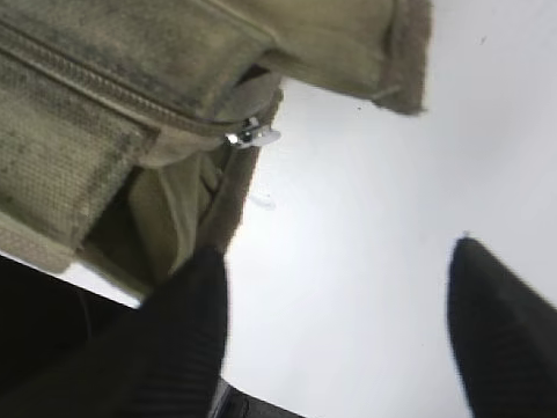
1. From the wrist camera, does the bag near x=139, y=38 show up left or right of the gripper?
My answer: left.
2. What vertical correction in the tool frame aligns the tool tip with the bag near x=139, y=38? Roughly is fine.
Approximately 5 cm up.
